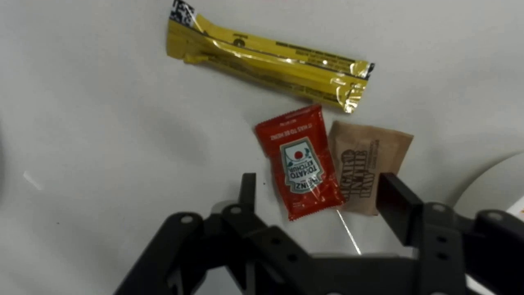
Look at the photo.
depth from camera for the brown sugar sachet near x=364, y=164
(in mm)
~188 mm
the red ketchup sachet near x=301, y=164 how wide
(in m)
~0.036 m
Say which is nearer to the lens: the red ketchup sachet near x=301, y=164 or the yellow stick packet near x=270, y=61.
the yellow stick packet
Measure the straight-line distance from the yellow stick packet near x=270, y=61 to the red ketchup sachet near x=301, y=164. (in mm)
~61 mm
